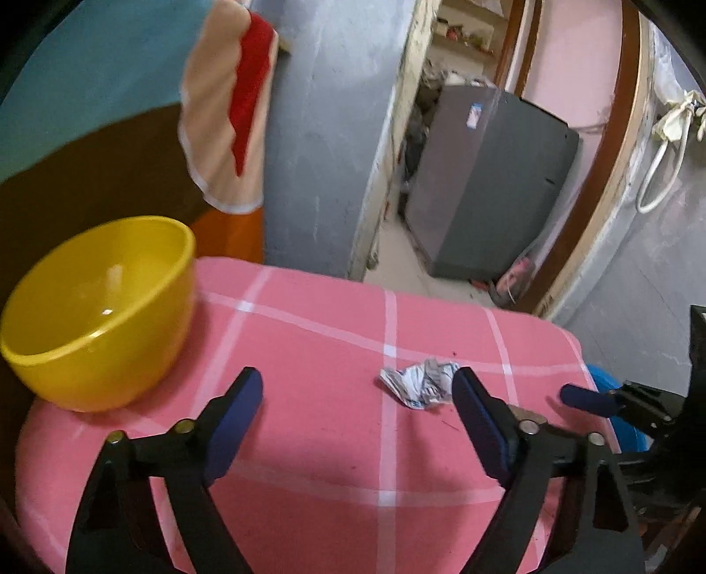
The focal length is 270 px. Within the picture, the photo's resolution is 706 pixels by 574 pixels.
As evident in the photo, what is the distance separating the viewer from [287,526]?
0.091 metres

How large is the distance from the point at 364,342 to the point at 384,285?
887mm

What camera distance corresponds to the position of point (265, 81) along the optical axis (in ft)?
0.855

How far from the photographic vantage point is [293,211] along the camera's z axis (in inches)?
22.13

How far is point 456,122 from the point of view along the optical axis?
0.881m

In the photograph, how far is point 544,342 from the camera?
22.6 cm

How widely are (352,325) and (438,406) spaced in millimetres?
84

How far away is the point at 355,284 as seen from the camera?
0.234 m

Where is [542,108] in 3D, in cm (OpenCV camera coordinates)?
(69.4, -69.9, 63.3)

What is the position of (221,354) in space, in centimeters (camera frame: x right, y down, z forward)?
(-8.0, 3.4, 14.7)

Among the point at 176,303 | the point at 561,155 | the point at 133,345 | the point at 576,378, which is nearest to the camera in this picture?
the point at 133,345

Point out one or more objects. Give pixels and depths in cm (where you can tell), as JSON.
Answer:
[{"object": "crumpled white paper ball", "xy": [419, 382], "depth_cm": 16.6}, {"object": "yellow bowl", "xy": [102, 309]}, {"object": "grey appliance", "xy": [490, 186], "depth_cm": 86.6}, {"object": "striped towel", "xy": [225, 106], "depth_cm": 21.9}, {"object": "pink checked tablecloth", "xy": [309, 353], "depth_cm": 16.8}]

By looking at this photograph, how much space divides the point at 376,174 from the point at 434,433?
0.503m

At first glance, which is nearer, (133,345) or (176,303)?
(133,345)

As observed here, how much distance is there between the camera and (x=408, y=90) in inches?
15.77

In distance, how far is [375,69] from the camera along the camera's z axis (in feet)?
1.195

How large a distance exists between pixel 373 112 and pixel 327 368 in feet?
1.559
